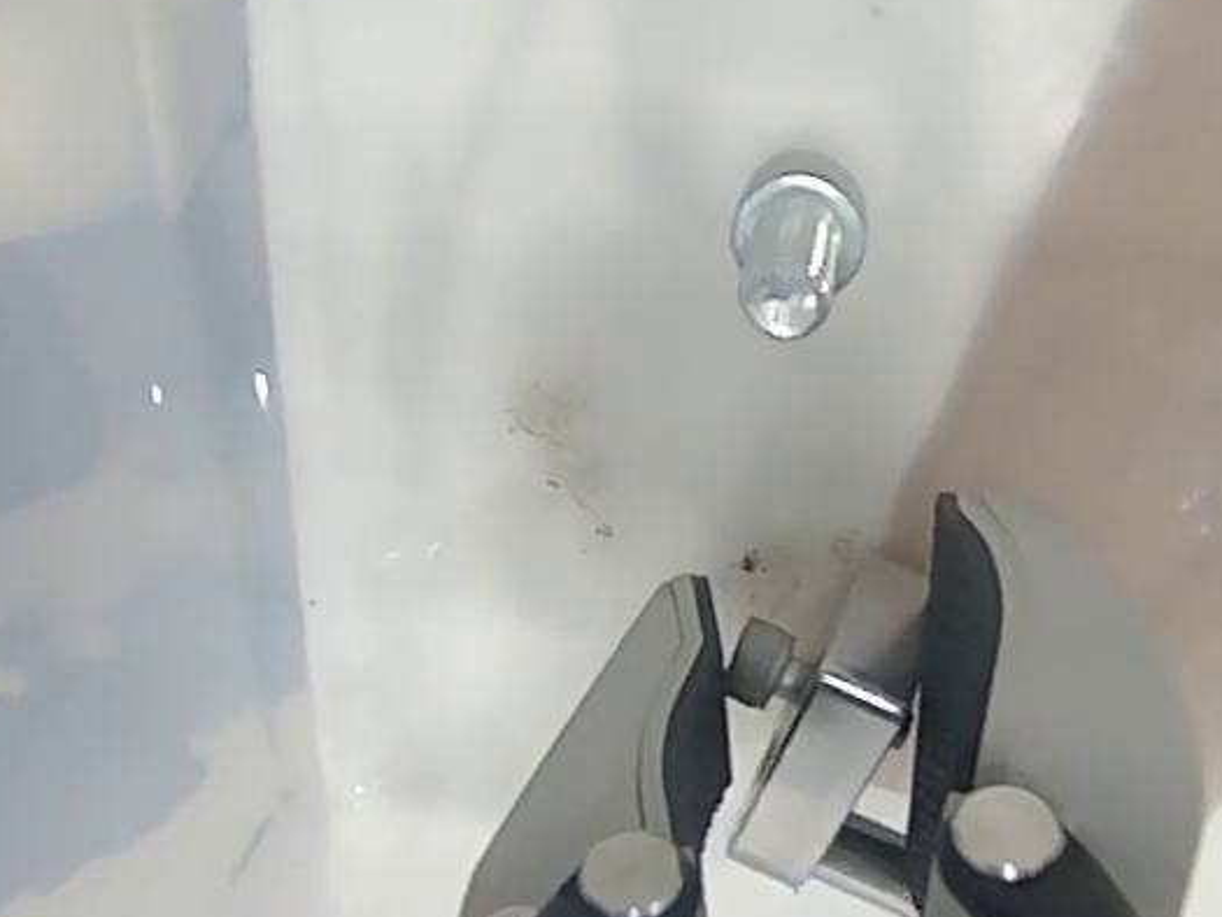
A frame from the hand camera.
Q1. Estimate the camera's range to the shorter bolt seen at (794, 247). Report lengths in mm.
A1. 110mm

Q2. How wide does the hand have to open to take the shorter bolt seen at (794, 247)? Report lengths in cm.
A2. 1.3cm

